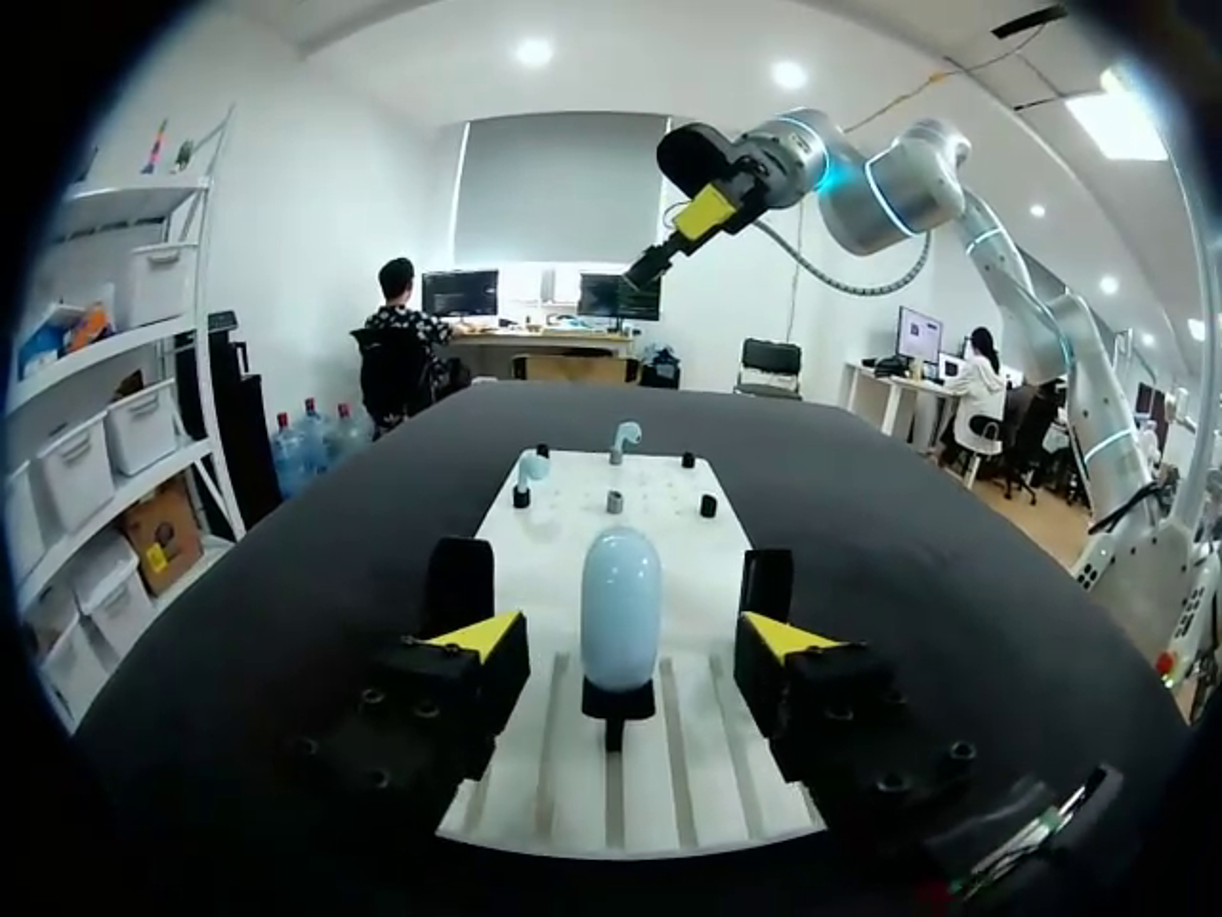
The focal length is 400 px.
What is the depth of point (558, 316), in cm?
262.0
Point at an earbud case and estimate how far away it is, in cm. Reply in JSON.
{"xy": [621, 608], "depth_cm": 10.2}
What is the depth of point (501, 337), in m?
2.14
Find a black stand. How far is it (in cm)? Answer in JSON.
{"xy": [615, 702], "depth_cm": 10.0}
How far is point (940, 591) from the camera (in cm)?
18.8
